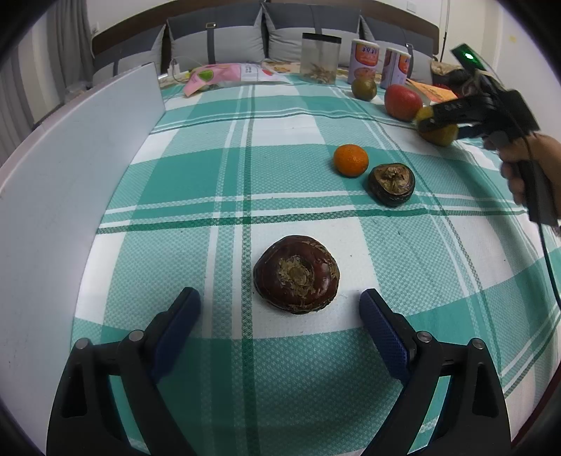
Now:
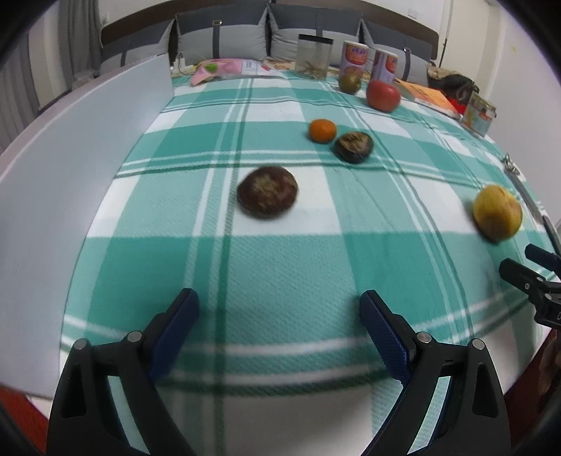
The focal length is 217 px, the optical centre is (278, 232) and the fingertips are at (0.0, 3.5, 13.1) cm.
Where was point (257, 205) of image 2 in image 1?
[286, 306]
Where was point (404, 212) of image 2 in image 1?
[450, 270]
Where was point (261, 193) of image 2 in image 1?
[290, 288]
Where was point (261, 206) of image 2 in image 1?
[291, 308]
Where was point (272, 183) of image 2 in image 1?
[305, 274]
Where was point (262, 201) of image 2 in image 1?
[293, 303]
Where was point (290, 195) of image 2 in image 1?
[330, 290]
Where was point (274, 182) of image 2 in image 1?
[308, 272]
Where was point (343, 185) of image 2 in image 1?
[384, 243]
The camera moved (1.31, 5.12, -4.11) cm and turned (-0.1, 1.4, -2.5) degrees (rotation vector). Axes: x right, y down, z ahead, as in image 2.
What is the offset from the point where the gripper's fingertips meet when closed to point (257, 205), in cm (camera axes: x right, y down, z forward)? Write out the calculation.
Match in image 1: (286, 306)
Lens distortion: small
Without the rotation = (286, 306) rotated by (0.1, -1.4, 2.5) degrees = (277, 306)
Parallax in y = 306 - 205 = 101 px
Pixels from centre = 306 - 232 = 74 px
Depth = (focal length · move down - pixels from centre · move ahead) / parallax = (217 · 5.12 - 74 · (-4.11)) / 101 = (1111.04 - (-304.14)) / 101 = 1415.18 / 101 = 14.0 cm
Right of the camera = (x - centre x) · depth / focal length = (257 - 278) · 14.0 / 217 = -1.4 cm
Down from the camera = (y - centre y) · depth / focal length = (205 - 232) · 14.0 / 217 = -1.7 cm
From the fingertips = (right, down, depth) - fingertips = (-1.4, -1.7, 14.0) - (0.0, 3.5, 13.1) = (-1.4, -5.2, 0.9) cm
Between the fingers? no
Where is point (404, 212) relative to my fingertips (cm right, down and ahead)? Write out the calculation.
Match in image 1: (450, 270)
Lens distortion: too large to triangulate
Depth by eye ≈ 16.2 cm
Right of the camera ≈ 10.8 cm
Down from the camera ≈ -1.7 cm
From the fingertips = (right, down, depth) - fingertips = (10.8, -1.7, 16.2) - (0.0, 3.5, 13.1) = (10.8, -5.2, 3.1) cm
Between the fingers? no
